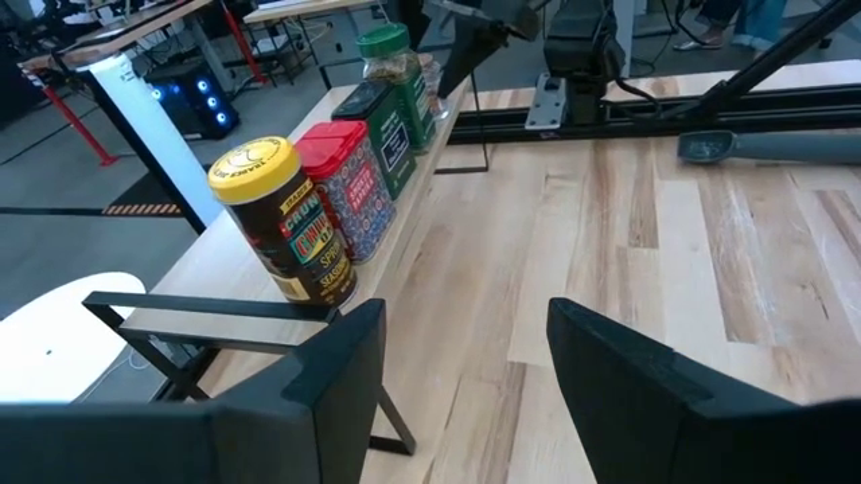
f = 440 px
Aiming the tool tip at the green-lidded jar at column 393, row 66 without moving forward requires 44 mm to the left and 72 mm up.
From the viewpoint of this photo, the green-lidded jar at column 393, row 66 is 355 mm away.
